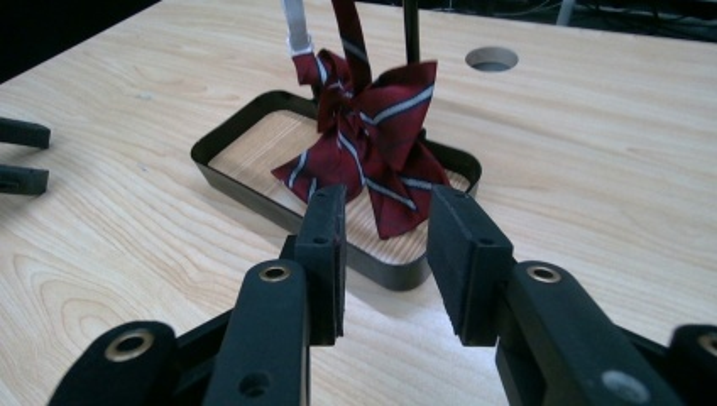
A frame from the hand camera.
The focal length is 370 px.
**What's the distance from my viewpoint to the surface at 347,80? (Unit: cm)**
23.8 cm

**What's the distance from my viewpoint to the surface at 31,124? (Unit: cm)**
34.5 cm

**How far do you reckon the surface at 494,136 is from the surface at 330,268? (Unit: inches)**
9.7 in

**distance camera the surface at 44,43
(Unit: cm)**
73.7 cm

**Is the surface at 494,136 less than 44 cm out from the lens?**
yep

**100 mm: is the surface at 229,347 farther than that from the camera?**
nope

